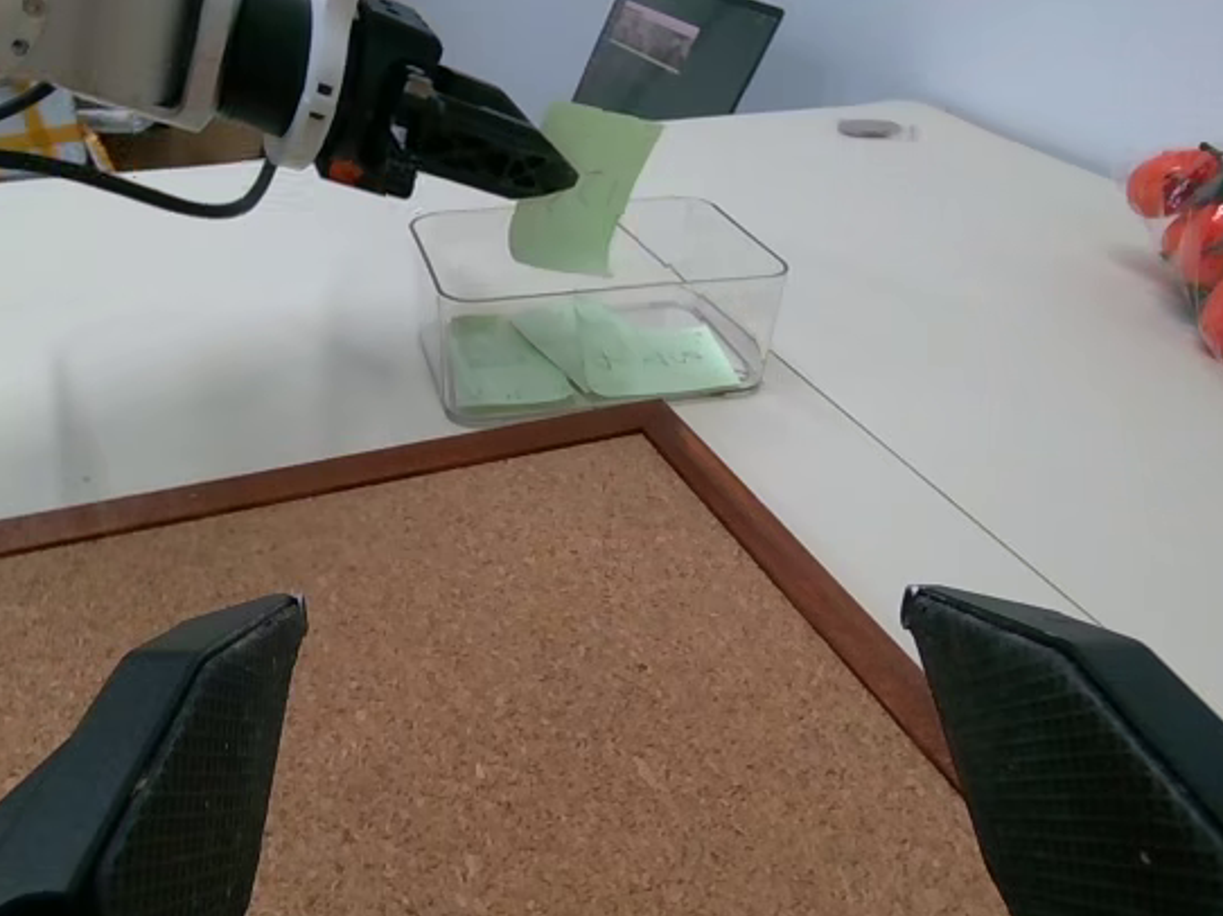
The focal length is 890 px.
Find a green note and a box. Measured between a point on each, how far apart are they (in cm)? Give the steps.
Green note: pixel (562, 233), depth: about 38.3 cm
Box: pixel (678, 326), depth: about 37.8 cm
Gap across the image: about 6.4 cm
Depth gap = 38.3 - 37.8 = 0.5 cm
Straight-line distance = sqrt(gap across the image^2 + depth gap^2) = sqrt(6.4^2 + 0.5^2) = 6.4 cm
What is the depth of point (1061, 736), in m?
0.073
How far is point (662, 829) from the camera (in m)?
0.208
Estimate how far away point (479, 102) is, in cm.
32.7
